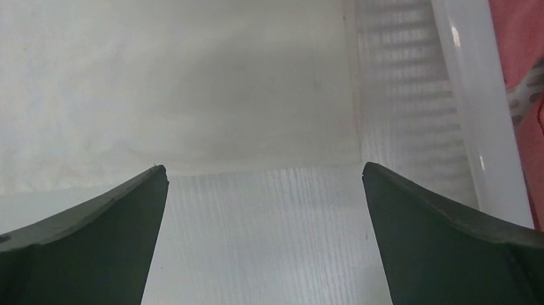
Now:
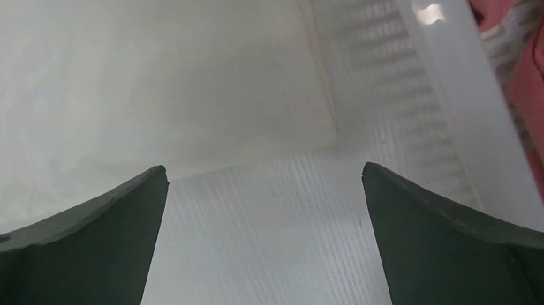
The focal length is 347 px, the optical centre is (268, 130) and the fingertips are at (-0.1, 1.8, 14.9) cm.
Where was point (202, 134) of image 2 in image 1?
[232, 137]
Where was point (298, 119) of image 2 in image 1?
[326, 136]
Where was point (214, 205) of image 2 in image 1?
[234, 203]
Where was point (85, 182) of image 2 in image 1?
[115, 164]
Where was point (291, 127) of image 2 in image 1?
[318, 142]
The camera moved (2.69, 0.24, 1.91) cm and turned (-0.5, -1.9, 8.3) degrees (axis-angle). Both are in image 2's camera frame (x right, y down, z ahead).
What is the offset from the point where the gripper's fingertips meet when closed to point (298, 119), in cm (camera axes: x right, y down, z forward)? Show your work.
In image 1: (326, 136)
Lens distortion: small
With the camera's turn undone = (326, 136) rotated by (0.5, 1.9, -8.3) degrees = (338, 124)
Parallax in x = 338 - 298 = 40 px
Pixels from centre = 338 - 268 = 70 px
Depth = (focal length * move right - pixels from centre * move ahead) / parallax = (347 * 2.69 - 70 * 1.91) / 40 = (933.43 - 133.7) / 40 = 799.73 / 40 = 20.0 cm
Right of the camera = (x - centre x) * depth / focal length = (298 - 268) * 20.0 / 347 = 1.7 cm
Down from the camera = (y - centre y) * depth / focal length = (119 - 130) * 20.0 / 347 = -0.6 cm
Offset = (right, down, depth) - fingertips = (1.7, -0.6, 20.0) - (-0.1, 1.8, 14.9) = (1.8, -2.4, 5.1) cm
Would the fingertips close on that exact spot? no
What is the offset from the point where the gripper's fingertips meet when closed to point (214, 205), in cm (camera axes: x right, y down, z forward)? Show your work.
In image 1: (234, 203)
Lens distortion: small
With the camera's turn undone = (234, 203) rotated by (0.5, 1.9, -8.3) degrees = (256, 203)
Parallax in x = 256 - 214 = 42 px
Pixels from centre = 256 - 268 = -12 px
Depth = (focal length * move right - pixels from centre * move ahead) / parallax = (347 * 2.69 - (-12) * 1.91) / 42 = (933.43 - (-22.92)) / 42 = 956.35 / 42 = 22.8 cm
Right of the camera = (x - centre x) * depth / focal length = (214 - 268) * 22.8 / 347 = -3.5 cm
Down from the camera = (y - centre y) * depth / focal length = (205 - 130) * 22.8 / 347 = 4.9 cm
Offset = (right, down, depth) - fingertips = (-3.5, 4.9, 22.8) - (-0.1, 1.8, 14.9) = (-3.4, 3.1, 7.9) cm
Would the fingertips close on that exact spot? no
